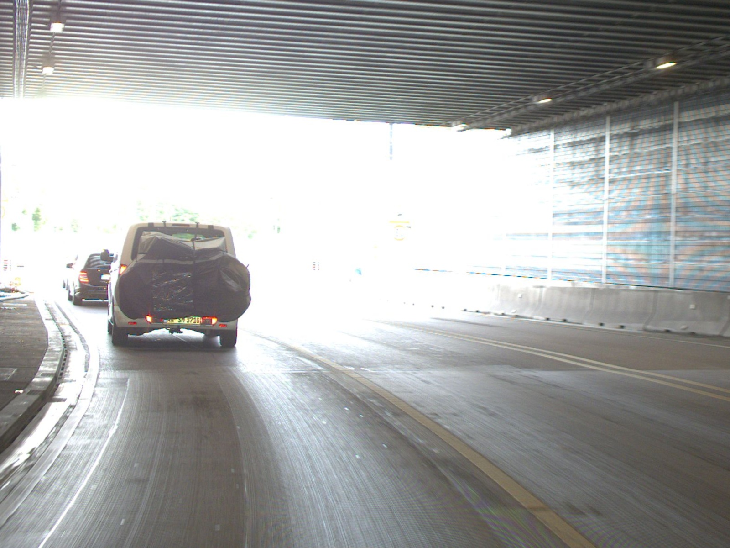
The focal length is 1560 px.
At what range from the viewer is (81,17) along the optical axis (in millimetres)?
27173

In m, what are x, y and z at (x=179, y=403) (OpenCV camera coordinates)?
(-1.76, 1.23, 14.90)

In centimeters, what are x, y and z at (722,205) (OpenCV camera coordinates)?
(732, -139, 3192)

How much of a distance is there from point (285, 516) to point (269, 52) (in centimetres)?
2289

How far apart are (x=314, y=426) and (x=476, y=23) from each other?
13607 mm

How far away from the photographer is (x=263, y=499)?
9.44m

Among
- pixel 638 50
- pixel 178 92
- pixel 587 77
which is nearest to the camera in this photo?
pixel 638 50

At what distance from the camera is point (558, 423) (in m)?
13.4

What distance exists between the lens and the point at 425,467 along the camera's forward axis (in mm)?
10717

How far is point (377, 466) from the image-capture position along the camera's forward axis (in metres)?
10.8

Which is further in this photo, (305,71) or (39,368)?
(305,71)

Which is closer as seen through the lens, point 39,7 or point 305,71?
point 39,7

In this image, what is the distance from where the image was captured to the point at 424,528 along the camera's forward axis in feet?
27.6

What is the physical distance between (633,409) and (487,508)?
5.90m

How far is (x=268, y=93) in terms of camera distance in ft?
127

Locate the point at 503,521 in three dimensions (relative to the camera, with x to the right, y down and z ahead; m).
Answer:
(0.77, 1.35, 8.61)

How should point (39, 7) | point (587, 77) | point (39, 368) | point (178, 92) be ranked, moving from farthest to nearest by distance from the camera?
1. point (178, 92)
2. point (587, 77)
3. point (39, 7)
4. point (39, 368)

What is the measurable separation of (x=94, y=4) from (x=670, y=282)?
48.8 ft

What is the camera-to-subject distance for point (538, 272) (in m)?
43.6

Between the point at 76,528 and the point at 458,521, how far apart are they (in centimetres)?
207

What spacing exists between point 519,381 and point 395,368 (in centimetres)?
214

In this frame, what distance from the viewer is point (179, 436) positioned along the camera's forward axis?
12517 mm
